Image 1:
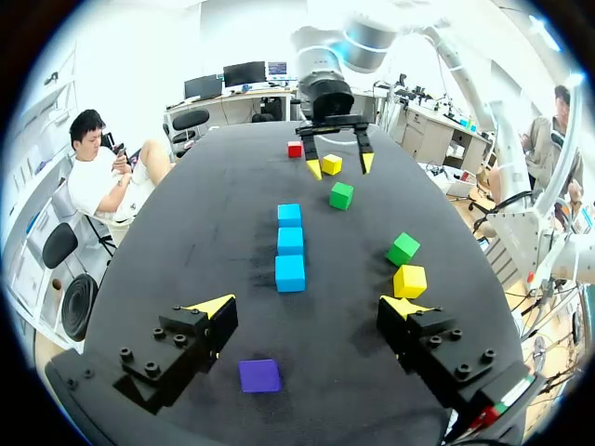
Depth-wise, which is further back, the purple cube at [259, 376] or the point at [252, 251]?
point at [252, 251]
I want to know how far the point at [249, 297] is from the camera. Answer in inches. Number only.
8.1
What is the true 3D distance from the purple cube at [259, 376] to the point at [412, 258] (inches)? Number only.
9.5
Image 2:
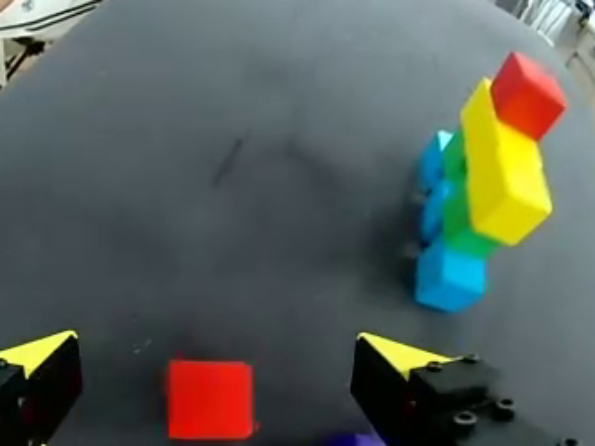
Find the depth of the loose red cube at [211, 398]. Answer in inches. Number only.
5.2
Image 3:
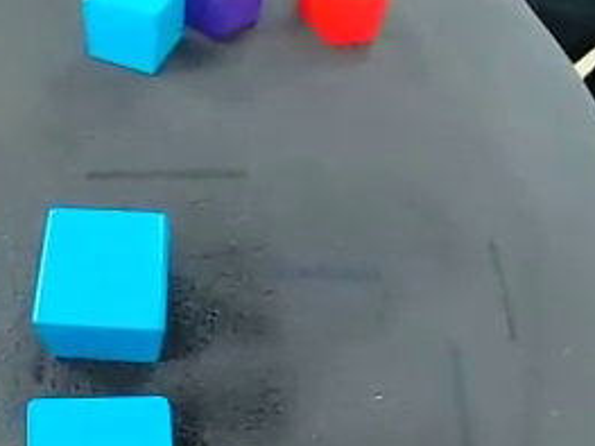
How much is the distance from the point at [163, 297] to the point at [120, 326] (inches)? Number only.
0.5
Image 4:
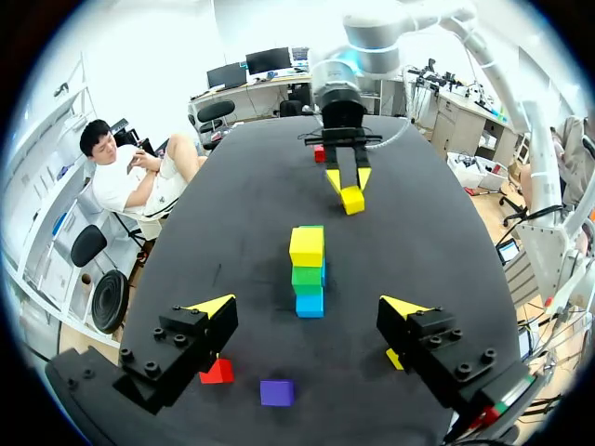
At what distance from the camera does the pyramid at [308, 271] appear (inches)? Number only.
7.9
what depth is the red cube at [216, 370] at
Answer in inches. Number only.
6.2
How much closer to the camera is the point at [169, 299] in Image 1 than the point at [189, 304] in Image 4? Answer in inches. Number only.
2.0
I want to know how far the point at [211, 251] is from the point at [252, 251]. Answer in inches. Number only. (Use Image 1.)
2.4
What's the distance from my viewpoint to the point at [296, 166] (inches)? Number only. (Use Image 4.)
16.9
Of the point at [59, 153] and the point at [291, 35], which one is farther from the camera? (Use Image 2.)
point at [291, 35]
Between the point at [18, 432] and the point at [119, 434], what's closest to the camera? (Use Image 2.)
point at [18, 432]
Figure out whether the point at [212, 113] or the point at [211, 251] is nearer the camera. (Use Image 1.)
point at [211, 251]
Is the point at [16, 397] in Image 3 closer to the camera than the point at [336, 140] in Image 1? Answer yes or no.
yes
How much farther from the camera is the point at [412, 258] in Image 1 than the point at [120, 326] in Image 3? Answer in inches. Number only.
6.1
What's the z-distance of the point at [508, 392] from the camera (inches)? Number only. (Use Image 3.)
6.0
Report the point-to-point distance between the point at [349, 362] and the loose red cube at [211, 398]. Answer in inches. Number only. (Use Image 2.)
3.1
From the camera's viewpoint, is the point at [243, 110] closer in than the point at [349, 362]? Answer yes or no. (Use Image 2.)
no
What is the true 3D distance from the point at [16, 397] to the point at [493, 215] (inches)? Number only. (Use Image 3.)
7.4
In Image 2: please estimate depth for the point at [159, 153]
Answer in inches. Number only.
8.5
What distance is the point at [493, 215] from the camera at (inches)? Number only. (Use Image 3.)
7.6
